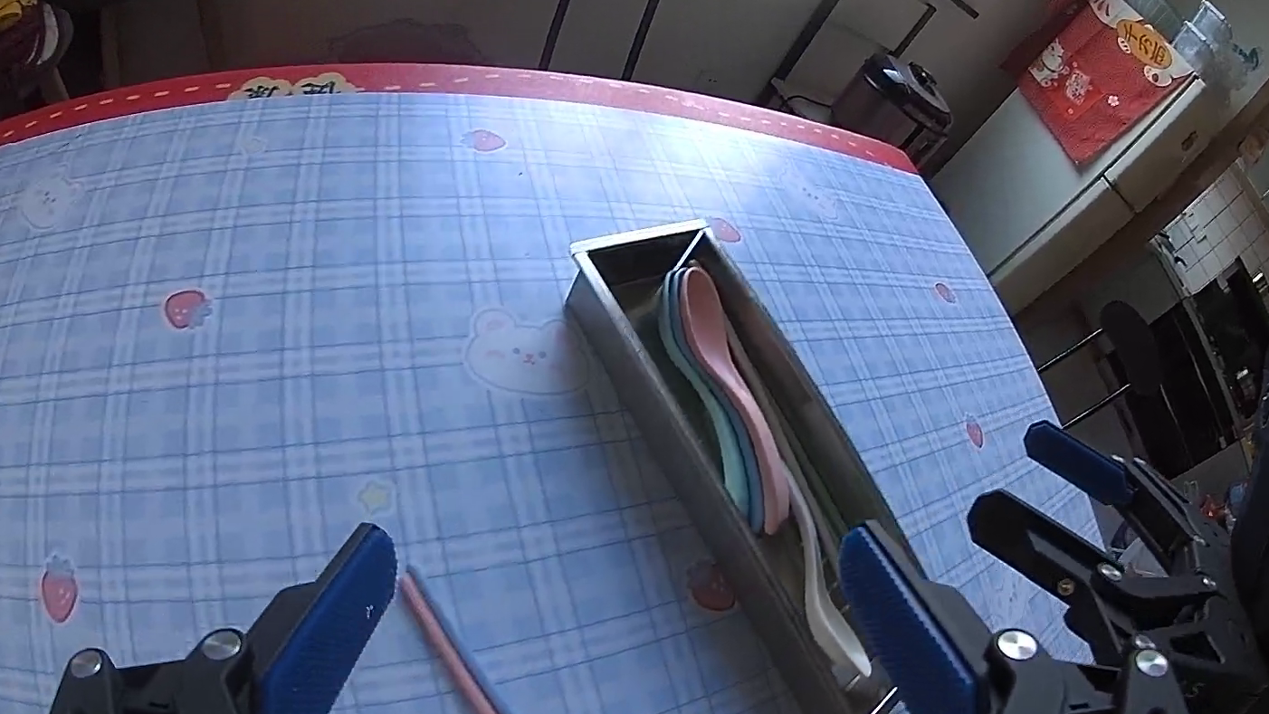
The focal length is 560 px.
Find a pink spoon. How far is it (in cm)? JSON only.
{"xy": [701, 312], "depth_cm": 29.7}
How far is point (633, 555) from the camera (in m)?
0.255
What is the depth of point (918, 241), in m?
0.519
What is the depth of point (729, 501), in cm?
23.8
